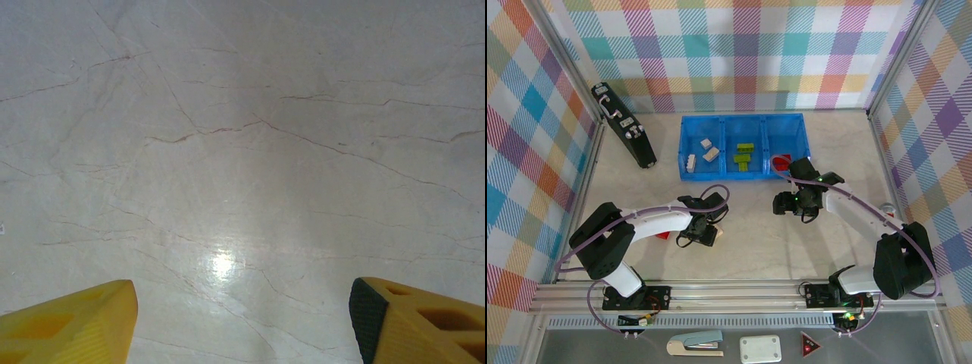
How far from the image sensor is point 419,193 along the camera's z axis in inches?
5.81

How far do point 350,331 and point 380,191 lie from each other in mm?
87

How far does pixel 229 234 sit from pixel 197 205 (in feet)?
0.083

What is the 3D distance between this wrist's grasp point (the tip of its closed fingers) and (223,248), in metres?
0.087

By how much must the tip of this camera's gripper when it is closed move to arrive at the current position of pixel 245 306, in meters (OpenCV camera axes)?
(0.002, 0.042, 0.093)

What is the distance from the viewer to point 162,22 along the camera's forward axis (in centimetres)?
15.6

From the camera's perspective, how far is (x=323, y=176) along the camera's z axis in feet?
0.512

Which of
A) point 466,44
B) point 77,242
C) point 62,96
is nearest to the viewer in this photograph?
point 466,44

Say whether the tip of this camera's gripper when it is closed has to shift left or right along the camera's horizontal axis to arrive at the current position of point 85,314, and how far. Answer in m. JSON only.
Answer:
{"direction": "left", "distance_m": 0.037}

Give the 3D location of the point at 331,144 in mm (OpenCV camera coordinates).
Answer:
(47, -20, 152)

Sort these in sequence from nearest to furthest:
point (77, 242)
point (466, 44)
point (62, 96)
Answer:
point (466, 44), point (62, 96), point (77, 242)

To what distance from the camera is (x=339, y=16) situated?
5.40 inches

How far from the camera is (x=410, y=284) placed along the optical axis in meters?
0.160

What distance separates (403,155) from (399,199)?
23 millimetres

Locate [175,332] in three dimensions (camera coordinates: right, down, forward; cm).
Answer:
(-4.4, 10.3, 20.3)

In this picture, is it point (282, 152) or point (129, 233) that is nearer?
point (282, 152)

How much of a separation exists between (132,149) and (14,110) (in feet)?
0.280

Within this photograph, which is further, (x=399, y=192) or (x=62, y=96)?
(x=62, y=96)

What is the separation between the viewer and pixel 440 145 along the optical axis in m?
0.141

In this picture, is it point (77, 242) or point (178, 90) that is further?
point (77, 242)

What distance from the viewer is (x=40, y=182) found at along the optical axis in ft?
0.649

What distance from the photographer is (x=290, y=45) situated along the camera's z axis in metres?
0.145

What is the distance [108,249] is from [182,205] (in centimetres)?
6.5

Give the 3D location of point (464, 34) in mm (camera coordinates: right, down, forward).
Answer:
(98, -65, 128)

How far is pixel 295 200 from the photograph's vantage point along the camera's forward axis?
163 millimetres

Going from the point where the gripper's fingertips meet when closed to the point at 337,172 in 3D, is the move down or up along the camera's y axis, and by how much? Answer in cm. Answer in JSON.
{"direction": "up", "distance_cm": 4.1}
